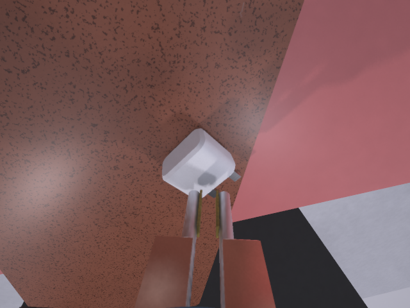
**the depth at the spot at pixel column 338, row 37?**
115 millimeters.

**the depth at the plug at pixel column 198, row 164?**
121 millimeters.

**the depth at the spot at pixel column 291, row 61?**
119 millimeters.

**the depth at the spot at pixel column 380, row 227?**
2089 millimeters.

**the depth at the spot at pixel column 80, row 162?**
136 millimeters.

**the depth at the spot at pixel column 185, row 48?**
107 millimeters.

